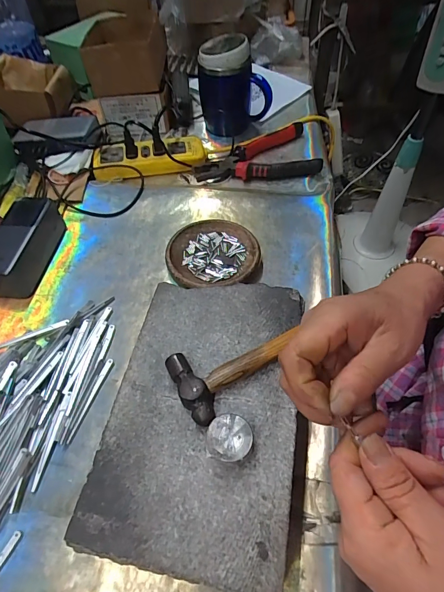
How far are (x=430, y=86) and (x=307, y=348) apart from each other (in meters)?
0.72

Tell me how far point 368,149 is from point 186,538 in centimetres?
156.5

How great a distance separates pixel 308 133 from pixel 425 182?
33.01 inches

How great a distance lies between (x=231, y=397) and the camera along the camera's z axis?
31.2cm

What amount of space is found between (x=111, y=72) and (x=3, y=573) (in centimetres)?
63.1

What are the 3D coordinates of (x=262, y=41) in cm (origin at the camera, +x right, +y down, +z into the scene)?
(8.4, -53.6, 77.4)

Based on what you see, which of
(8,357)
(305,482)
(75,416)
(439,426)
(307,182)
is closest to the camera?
(439,426)

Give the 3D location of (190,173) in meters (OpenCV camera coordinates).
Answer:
(-0.050, -0.195, 0.584)

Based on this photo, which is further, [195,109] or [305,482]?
[195,109]

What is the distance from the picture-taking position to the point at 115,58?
54.1 centimetres

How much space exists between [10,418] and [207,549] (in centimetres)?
21.7

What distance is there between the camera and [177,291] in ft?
1.24

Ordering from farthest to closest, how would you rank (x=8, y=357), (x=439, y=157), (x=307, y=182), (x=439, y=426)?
(x=439, y=157) → (x=307, y=182) → (x=8, y=357) → (x=439, y=426)

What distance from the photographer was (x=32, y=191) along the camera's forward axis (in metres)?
0.55

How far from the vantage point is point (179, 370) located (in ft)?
1.01

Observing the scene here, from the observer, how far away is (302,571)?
0.29 meters

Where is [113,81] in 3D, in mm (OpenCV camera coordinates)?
(-174, -343, 589)

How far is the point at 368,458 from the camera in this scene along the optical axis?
0.679ft

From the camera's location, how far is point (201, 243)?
47.9cm

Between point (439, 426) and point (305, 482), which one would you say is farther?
point (305, 482)

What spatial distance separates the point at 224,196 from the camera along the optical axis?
543mm

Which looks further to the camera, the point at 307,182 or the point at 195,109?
the point at 195,109
